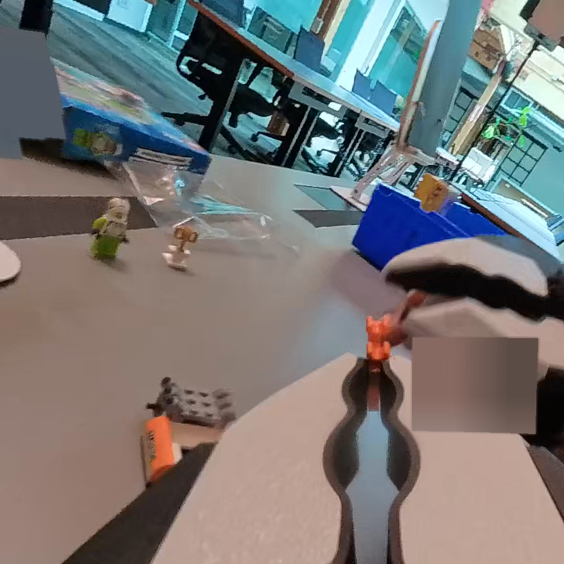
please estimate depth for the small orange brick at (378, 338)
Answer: Approximately 13.1 centimetres.
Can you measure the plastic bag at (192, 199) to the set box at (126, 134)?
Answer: Approximately 7.7 centimetres.
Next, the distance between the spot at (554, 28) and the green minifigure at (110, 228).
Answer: Approximately 321.6 centimetres.
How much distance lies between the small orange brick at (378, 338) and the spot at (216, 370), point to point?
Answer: Approximately 22.6 centimetres.
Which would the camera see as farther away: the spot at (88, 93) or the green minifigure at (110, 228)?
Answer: The spot at (88, 93).
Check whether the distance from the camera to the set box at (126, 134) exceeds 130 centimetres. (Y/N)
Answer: N.
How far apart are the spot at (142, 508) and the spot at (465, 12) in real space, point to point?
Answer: Approximately 128.6 centimetres.
